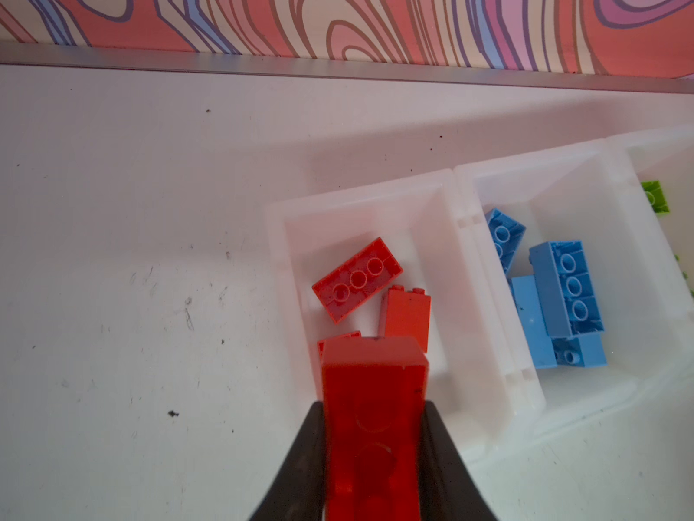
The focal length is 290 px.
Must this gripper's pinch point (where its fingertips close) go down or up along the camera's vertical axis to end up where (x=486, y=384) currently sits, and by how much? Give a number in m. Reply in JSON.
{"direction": "down", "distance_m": 0.023}

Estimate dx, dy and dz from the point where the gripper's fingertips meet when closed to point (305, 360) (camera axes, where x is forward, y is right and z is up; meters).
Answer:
(0.064, -0.028, 0.000)

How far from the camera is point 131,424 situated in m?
0.219

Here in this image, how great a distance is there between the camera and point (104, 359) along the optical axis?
0.227 m

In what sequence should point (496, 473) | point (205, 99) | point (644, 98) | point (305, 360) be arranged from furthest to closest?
point (644, 98) > point (205, 99) > point (496, 473) > point (305, 360)

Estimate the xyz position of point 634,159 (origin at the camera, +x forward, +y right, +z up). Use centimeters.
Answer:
(22.1, 23.7, 7.8)

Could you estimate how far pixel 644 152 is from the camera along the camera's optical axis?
0.212 metres

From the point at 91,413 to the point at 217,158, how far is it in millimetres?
198

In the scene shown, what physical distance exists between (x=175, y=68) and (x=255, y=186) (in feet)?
0.497

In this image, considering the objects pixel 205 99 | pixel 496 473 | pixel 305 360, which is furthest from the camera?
pixel 205 99

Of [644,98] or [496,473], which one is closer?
[496,473]

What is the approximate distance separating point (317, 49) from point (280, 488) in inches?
13.70

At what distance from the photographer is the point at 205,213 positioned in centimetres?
25.3

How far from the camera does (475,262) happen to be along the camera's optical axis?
0.171 m

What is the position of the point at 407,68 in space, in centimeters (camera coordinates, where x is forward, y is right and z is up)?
(31.5, 6.8, 19.8)

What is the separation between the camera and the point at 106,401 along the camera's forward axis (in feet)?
0.726

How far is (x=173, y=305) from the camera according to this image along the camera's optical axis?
23.7 cm

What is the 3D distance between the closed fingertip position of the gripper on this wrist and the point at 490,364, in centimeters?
10.5

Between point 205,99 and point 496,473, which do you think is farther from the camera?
point 205,99

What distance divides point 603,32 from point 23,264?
0.567 m

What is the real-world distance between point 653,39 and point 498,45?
176mm

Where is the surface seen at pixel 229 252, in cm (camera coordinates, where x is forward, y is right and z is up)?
(24.7, -9.5, 0.6)

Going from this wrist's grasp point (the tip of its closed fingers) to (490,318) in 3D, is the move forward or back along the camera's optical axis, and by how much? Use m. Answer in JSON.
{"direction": "forward", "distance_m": 0.070}

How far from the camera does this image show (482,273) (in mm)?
170

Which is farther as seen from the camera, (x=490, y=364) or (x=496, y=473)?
(x=496, y=473)

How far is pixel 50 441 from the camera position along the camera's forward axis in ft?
0.706

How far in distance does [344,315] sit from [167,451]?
15.0 centimetres
